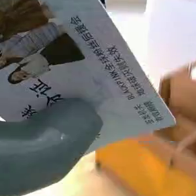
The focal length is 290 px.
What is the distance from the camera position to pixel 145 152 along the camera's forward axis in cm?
25.6

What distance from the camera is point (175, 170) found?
232mm

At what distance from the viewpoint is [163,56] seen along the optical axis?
2.125 feet

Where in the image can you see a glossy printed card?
(46, 50)

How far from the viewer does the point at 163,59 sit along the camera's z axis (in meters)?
0.65

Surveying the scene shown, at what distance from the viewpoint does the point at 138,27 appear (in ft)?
2.03

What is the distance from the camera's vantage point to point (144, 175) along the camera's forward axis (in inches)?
10.28

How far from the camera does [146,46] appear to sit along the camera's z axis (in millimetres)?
617
